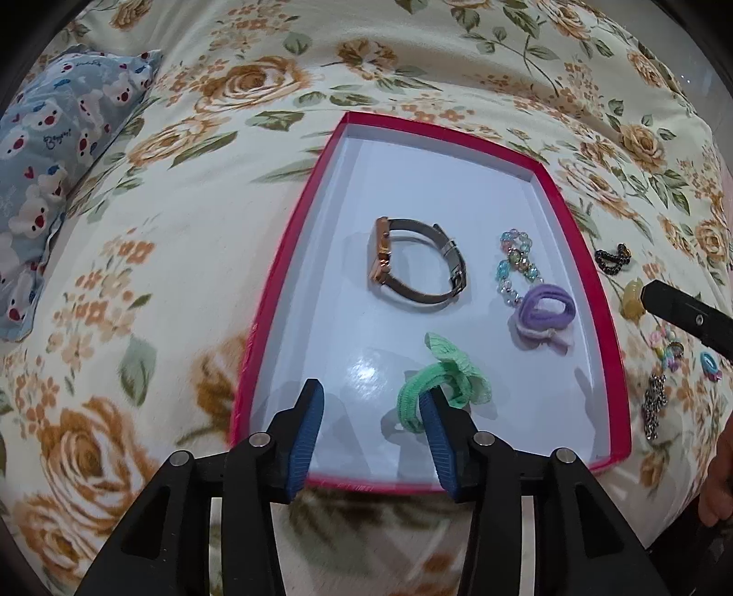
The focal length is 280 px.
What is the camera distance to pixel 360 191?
7.94 inches

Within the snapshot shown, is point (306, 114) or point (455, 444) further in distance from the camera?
point (306, 114)

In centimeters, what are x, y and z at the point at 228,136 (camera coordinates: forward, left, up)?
(26.6, 17.6, 21.9)

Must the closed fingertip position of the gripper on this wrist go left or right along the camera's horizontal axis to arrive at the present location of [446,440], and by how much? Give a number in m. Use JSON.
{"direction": "right", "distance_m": 0.024}

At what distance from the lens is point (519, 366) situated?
0.148 m

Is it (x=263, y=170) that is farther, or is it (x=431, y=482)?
(x=263, y=170)

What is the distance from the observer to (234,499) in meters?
0.052

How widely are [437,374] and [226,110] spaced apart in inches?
17.42

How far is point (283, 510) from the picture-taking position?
107 millimetres

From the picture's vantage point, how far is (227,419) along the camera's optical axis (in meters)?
0.132

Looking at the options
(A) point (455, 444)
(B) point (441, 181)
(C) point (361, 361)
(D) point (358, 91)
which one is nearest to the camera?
(A) point (455, 444)

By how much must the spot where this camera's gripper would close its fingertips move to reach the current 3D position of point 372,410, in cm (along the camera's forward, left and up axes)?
(0.0, -0.1, -1.2)

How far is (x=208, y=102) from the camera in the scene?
29.4 cm

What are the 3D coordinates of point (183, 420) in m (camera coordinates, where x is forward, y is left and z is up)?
(0.132, 0.112, -0.064)

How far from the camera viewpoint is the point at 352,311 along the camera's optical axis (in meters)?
0.155

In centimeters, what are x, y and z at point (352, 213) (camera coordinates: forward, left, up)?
(19.0, 1.3, 7.0)

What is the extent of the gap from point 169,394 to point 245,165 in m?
0.220

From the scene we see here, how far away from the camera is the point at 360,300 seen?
15.8cm

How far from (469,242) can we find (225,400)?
0.188 m

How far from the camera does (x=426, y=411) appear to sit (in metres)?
0.105

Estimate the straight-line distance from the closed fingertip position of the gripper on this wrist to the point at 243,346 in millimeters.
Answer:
74

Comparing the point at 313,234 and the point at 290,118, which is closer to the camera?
the point at 313,234

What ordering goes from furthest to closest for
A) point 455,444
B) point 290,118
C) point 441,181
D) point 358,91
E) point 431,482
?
point 358,91
point 290,118
point 441,181
point 431,482
point 455,444

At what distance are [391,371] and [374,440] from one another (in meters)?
0.037

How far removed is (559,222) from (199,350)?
296 millimetres

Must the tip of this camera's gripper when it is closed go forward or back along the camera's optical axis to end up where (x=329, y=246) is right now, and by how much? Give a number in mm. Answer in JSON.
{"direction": "forward", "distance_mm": 43}

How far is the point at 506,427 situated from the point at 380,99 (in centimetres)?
42.3
